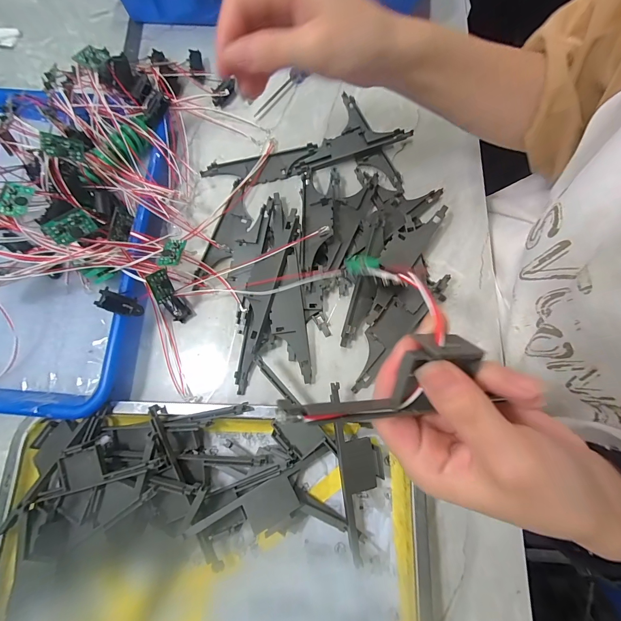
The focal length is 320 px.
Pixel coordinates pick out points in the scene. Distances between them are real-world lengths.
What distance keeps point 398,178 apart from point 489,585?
0.375m

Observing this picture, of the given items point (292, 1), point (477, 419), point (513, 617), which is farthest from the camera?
point (513, 617)

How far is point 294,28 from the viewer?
195 mm

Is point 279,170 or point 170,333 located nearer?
point 170,333

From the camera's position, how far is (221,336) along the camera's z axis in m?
0.316

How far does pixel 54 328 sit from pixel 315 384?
0.836 feet

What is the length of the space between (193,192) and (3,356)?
9.45 inches

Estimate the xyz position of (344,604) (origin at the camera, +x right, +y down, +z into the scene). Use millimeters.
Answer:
(27, 231, 251)

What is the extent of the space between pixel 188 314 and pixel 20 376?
0.160 m

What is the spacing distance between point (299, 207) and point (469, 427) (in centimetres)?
27.8

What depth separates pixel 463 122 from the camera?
11.06 inches

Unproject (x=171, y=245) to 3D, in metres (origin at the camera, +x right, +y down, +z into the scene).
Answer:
(-0.121, -0.057, 0.279)

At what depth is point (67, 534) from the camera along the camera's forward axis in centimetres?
26.2

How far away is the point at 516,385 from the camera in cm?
14.0

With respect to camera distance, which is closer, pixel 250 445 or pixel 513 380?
pixel 513 380

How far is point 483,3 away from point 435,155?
86.8cm

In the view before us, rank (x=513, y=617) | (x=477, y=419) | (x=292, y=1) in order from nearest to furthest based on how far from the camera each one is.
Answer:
1. (x=477, y=419)
2. (x=292, y=1)
3. (x=513, y=617)

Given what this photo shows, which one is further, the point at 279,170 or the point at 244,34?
the point at 279,170

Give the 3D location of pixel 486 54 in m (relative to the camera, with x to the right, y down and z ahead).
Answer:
(0.130, -0.190, 0.238)

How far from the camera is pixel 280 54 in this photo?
0.199 metres

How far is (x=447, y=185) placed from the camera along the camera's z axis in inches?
13.63

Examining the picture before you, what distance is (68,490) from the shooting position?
26.1cm

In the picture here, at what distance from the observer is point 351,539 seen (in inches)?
10.20
